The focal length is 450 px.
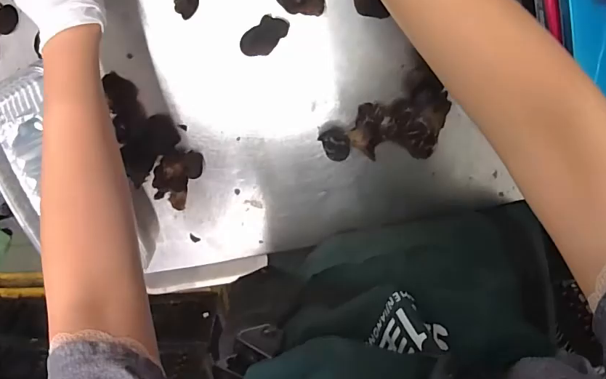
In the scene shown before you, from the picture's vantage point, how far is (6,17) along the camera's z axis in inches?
13.73

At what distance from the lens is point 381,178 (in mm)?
450

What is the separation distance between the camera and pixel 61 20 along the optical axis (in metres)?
0.28

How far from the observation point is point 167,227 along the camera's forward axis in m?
0.47

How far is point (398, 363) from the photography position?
23.8 centimetres

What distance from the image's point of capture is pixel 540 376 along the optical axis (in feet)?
0.70

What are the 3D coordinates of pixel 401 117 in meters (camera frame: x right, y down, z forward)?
(0.092, -0.067, 0.406)

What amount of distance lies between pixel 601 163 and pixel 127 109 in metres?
0.40

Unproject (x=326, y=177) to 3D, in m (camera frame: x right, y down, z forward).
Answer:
(0.024, -0.012, 0.448)

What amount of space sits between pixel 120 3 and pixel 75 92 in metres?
0.13

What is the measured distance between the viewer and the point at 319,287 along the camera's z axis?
0.41 m

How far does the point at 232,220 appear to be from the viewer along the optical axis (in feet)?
1.54

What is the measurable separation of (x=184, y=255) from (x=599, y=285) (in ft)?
1.38

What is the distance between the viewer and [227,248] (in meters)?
0.49

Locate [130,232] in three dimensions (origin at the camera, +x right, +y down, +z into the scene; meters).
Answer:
(-0.124, 0.032, 0.306)
